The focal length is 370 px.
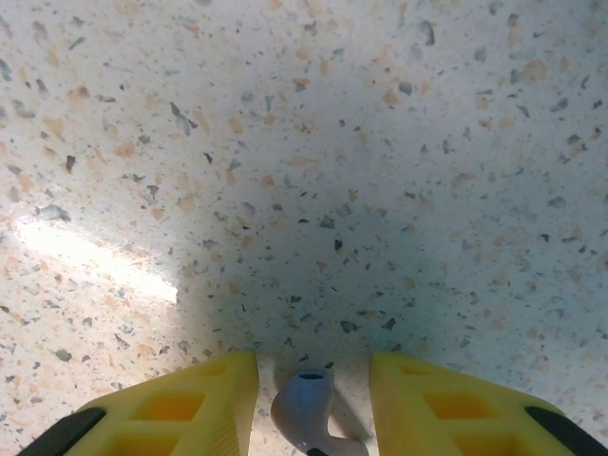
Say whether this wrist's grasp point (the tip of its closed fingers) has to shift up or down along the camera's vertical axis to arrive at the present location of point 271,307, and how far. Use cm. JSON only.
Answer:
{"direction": "up", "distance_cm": 1.7}

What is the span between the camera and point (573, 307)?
0.089 m

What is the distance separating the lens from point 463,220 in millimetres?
82

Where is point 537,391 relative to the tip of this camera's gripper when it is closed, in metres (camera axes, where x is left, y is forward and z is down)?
(-0.059, 0.003, 0.007)

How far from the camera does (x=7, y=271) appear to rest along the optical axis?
84 millimetres

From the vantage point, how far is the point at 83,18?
0.069 metres

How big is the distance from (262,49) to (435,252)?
56mm

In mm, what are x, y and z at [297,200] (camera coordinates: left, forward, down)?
(2, 80, -7)

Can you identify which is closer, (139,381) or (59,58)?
(59,58)

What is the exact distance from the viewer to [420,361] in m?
0.082

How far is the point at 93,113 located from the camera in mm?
74

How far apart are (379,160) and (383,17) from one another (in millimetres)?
27

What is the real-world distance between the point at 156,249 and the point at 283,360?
0.133ft

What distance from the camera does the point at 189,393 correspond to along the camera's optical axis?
0.230 feet

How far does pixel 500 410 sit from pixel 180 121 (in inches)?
3.13

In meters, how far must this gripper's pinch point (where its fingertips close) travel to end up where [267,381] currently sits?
0.011

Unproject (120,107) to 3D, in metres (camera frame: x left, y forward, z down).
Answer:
(0.037, 0.074, -0.025)

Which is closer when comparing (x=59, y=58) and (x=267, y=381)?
(x=59, y=58)

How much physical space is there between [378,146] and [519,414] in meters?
0.054

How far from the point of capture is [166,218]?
3.18 inches

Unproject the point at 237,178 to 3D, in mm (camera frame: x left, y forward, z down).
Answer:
(14, 79, -11)

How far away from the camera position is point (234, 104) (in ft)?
0.244

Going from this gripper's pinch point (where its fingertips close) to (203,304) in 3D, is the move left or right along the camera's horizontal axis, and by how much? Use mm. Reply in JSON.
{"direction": "left", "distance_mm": 25}

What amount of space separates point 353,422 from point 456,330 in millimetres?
37
